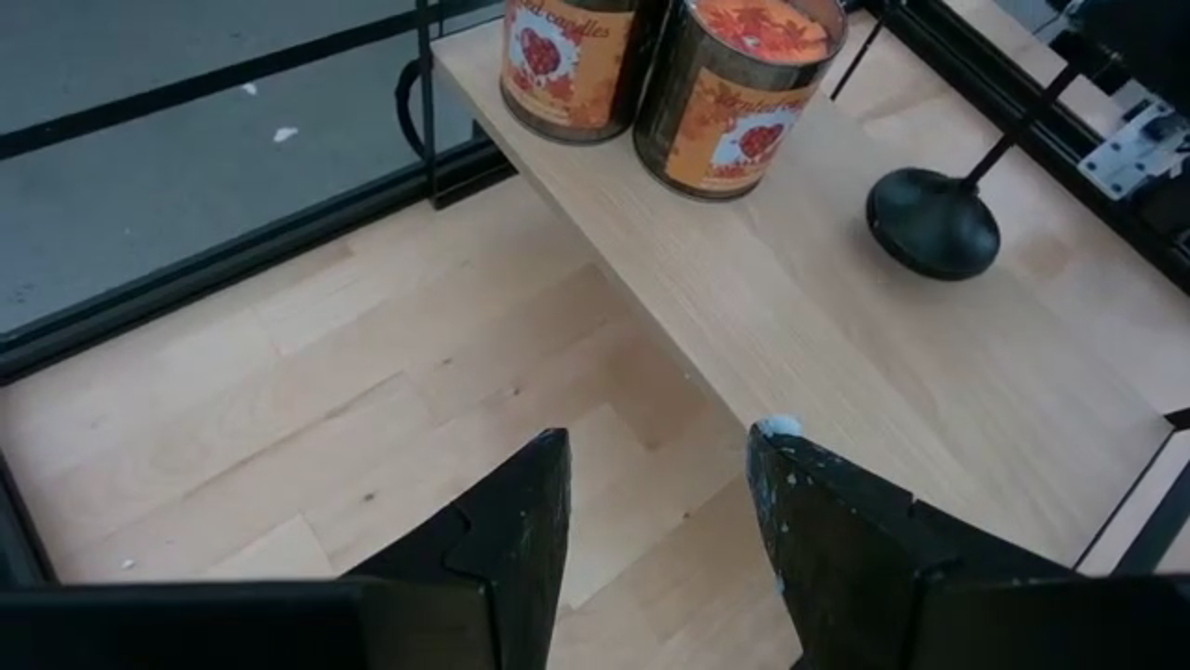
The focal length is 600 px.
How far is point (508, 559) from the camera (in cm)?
6.4
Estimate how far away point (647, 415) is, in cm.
41.7
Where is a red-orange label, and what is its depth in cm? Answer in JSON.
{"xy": [564, 40], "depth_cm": 26.2}
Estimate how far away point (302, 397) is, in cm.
38.1
